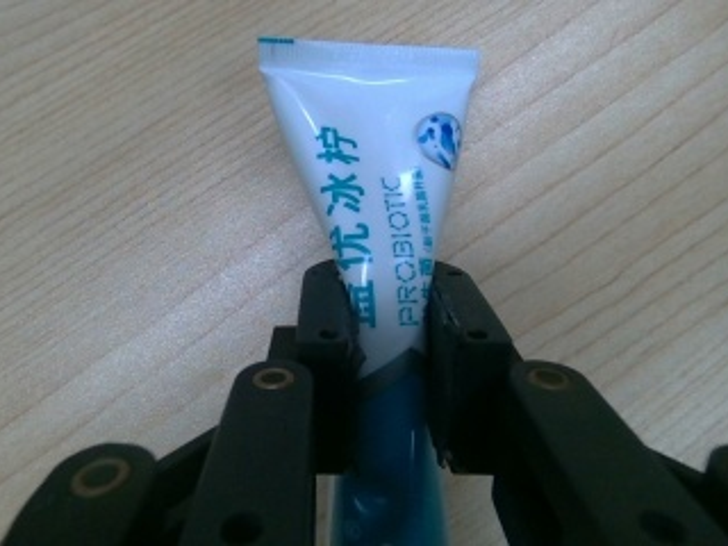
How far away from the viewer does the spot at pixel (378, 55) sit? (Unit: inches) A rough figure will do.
Maybe 3 inches.

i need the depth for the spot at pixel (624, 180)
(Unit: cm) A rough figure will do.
It's roughly 12 centimetres from the lens.

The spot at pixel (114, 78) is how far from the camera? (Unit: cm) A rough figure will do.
12 centimetres.

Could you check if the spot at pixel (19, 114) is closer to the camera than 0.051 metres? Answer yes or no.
no

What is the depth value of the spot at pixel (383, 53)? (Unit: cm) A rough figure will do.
Close to 8 centimetres.

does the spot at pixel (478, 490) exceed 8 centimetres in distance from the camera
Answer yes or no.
yes

